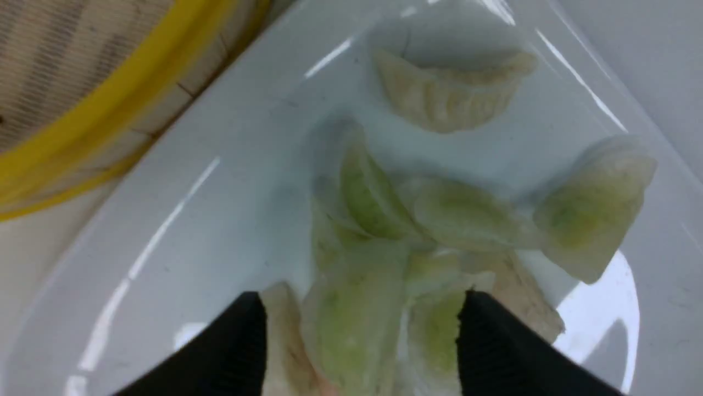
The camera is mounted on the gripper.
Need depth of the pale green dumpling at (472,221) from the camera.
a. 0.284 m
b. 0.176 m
b
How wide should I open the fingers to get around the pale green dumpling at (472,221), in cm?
2.3 cm.
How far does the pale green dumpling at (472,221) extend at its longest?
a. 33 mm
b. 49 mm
b
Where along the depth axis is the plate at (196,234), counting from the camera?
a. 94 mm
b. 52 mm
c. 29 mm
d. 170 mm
d
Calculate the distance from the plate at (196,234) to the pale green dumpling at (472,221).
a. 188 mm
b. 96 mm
b
